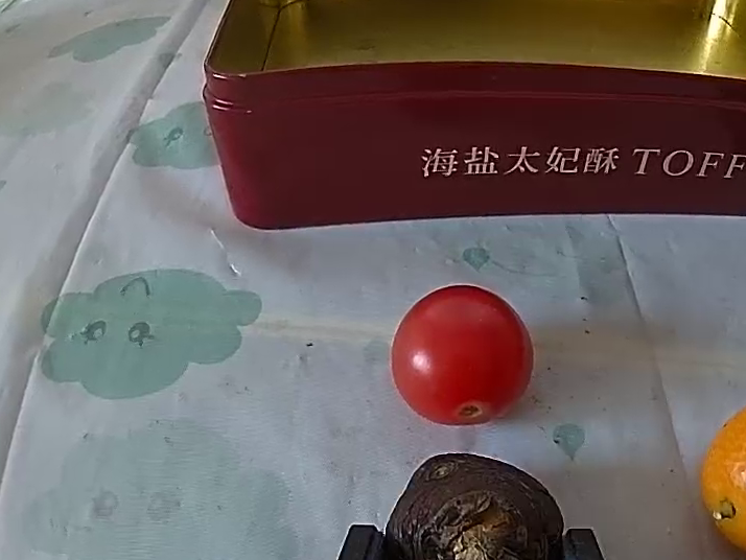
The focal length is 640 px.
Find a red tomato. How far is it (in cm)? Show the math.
Pixel: (462, 355)
Endpoints: (391, 355), (532, 355)
Size in pixels = 532 - 391 = 141 px
True size: about 3.0 cm
Distance from the camera = focal length * true size / size in pixels = 640 * 3.0 / 141 = 13.6 cm
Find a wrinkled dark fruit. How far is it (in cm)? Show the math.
Pixel: (473, 530)
Endpoints: (387, 543), (560, 550)
Size in pixels = sqrt((560 - 387)^2 + (550 - 543)^2) = 173 px
True size: about 3.2 cm
Distance from the camera = focal length * true size / size in pixels = 640 * 3.2 / 173 = 11.8 cm
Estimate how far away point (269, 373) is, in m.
0.154
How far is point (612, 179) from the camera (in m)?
0.180
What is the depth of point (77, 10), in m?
0.291
